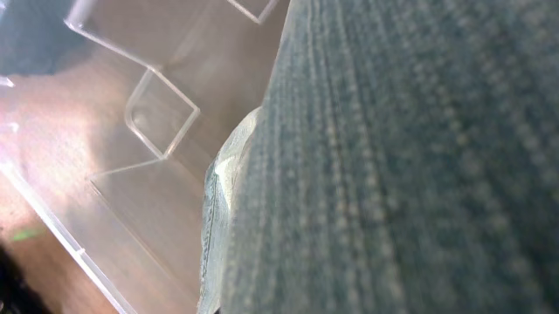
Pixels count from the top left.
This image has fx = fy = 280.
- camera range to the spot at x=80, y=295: 35.7 centimetres.
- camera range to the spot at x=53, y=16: 35.5 centimetres.
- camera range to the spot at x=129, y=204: 33.2 centimetres.
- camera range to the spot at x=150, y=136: 31.8 centimetres.
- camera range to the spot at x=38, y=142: 37.1 centimetres.
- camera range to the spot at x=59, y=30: 35.4 centimetres.
